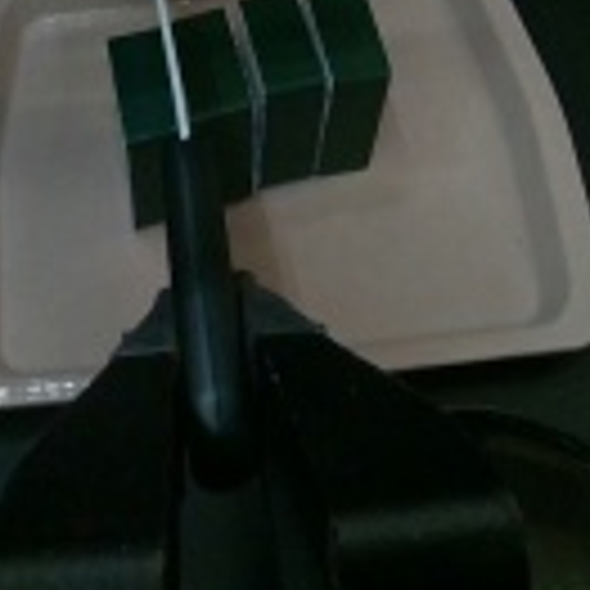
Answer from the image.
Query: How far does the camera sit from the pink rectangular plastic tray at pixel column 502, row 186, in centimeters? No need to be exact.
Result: 29cm or so.
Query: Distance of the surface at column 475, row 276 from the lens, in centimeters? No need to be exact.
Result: It's 27cm away.
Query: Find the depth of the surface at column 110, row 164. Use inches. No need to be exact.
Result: Estimated at 11in.
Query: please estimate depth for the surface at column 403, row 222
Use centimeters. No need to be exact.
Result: 27cm, roughly.
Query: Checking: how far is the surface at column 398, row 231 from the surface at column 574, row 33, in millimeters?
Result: I'd say 124mm.
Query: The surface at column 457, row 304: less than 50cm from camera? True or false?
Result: True
